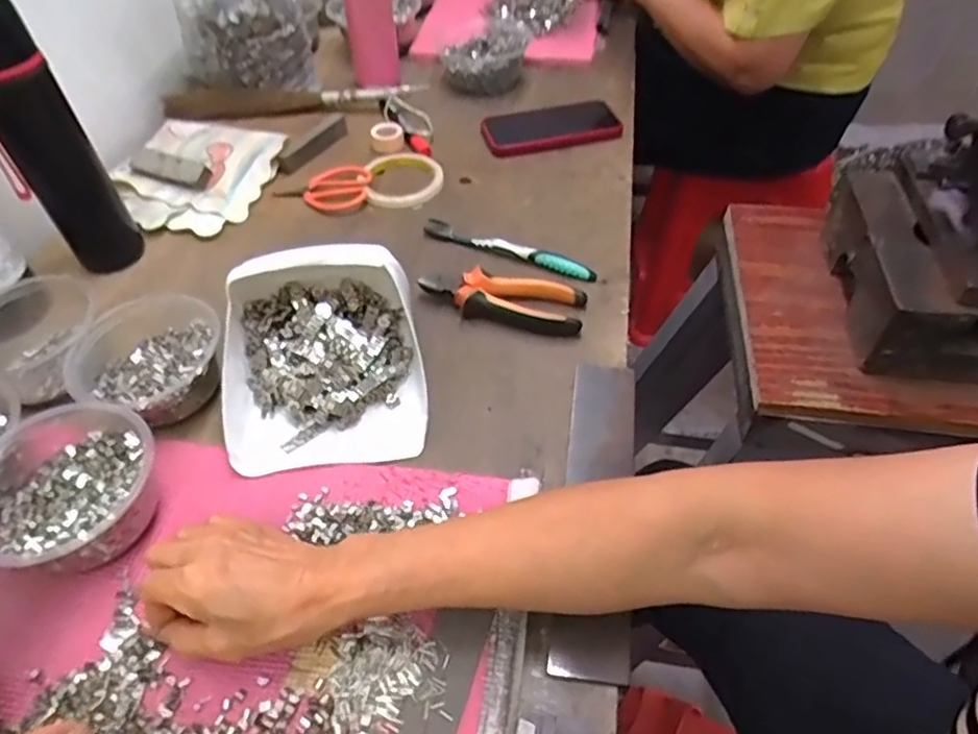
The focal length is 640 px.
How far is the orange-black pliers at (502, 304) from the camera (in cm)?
59.1
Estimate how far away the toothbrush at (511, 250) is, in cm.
64.5
